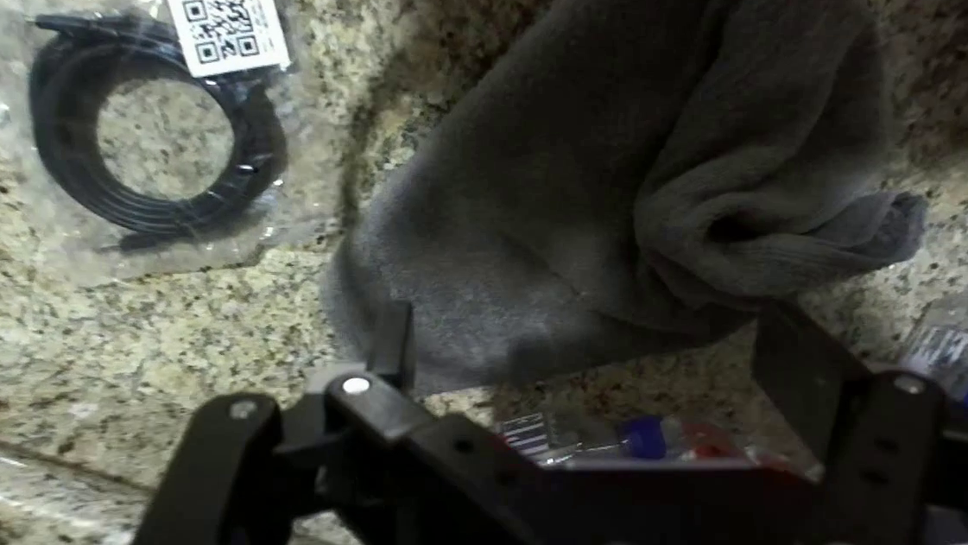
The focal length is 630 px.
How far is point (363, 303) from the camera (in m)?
0.400
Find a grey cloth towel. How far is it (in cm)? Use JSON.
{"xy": [625, 197], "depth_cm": 36.3}
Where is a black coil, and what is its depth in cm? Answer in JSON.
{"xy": [110, 50], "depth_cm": 32.9}
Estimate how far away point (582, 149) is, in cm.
34.9
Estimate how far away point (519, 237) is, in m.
0.362
